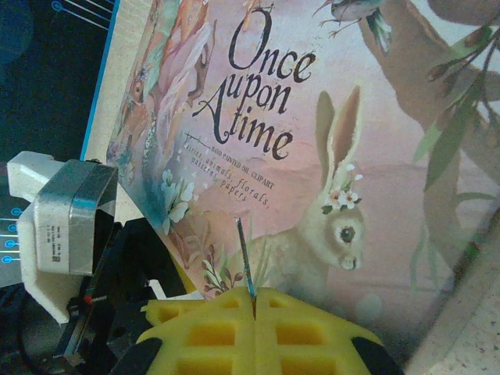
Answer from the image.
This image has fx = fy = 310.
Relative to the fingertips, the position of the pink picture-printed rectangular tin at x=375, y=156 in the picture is higher.
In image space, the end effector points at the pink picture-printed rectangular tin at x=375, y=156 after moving up.
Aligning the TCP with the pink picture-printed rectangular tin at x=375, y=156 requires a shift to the right.
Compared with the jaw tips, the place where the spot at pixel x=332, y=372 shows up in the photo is lower.
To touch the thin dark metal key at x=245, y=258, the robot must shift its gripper 0.1 inches to the left, 0.0 inches up and 0.8 inches forward.
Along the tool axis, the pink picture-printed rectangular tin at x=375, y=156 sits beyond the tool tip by 0.4 inches.
